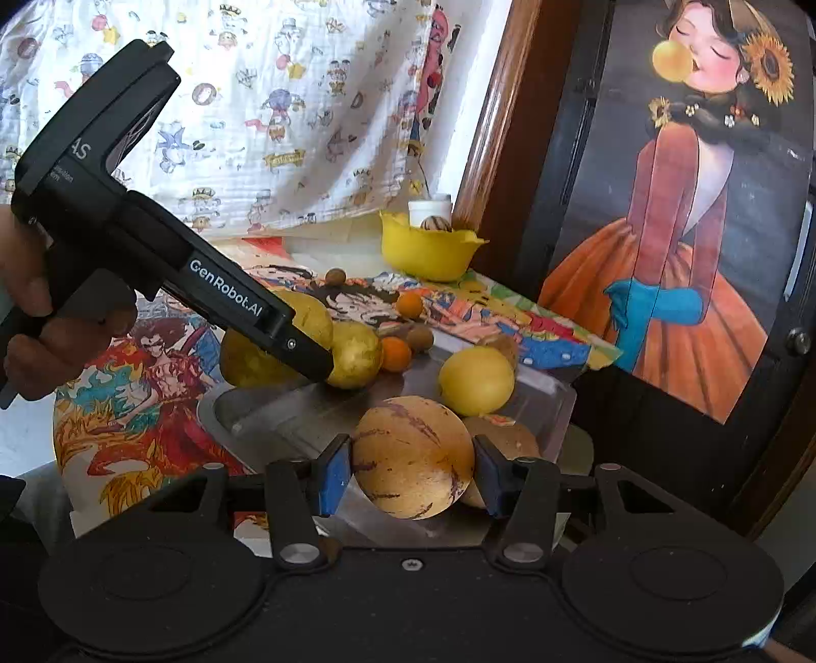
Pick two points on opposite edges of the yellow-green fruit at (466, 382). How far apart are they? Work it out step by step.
Actual size ≈ 5.7 cm
Edges: (440, 387), (514, 374)
Apparent size = √((514 - 440)² + (387 - 374)²) = 75 px
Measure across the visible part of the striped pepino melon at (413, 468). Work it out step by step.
Actual size ≈ 4.6 cm
Edges: (413, 396), (413, 519)
Apparent size = 519 - 396 = 123 px
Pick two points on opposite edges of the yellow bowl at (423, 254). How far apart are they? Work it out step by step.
Actual size ≈ 16.9 cm
Edges: (382, 238), (471, 261)
Apparent size = √((471 - 382)² + (261 - 238)²) = 92 px
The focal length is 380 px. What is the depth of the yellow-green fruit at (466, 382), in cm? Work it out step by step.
Depth = focal length × actual size / apparent size = 380 × 5.7 / 75 = 28.9 cm
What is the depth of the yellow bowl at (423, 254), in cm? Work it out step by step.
Depth = focal length × actual size / apparent size = 380 × 16.9 / 92 = 69.8 cm
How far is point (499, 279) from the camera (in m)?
0.963
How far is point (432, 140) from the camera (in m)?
0.757
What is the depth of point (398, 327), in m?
0.419
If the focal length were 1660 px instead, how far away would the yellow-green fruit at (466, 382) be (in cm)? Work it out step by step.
Depth = focal length × actual size / apparent size = 1660 × 5.7 / 75 = 126.2 cm
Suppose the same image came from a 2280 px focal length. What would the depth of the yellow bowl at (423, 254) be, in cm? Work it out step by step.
Depth = focal length × actual size / apparent size = 2280 × 16.9 / 92 = 418.8 cm
